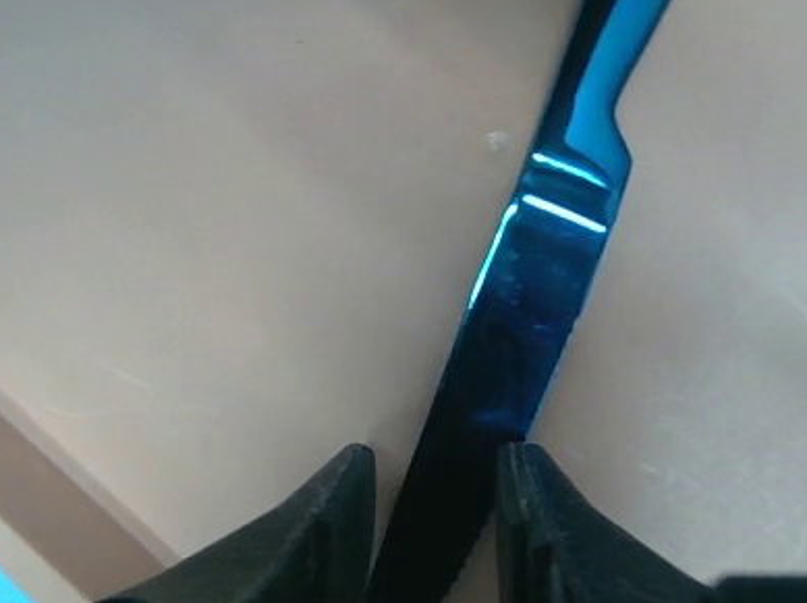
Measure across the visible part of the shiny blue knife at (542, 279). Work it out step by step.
Physical span ≈ 2.0 cm
Opposite edges: (485, 259), (586, 296)
Apparent span = √((586 - 485)² + (296 - 259)²) = 108 px
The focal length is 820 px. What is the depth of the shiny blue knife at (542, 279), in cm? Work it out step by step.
Distance from the camera = focal length · physical span / apparent span = 820 · 2.0 / 108 = 15.2 cm
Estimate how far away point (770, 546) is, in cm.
14.7
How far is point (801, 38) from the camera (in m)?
0.149
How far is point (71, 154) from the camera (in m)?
0.164
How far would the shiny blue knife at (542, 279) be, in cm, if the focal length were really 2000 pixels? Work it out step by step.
Distance from the camera = focal length · physical span / apparent span = 2000 · 2.0 / 108 = 37.0 cm
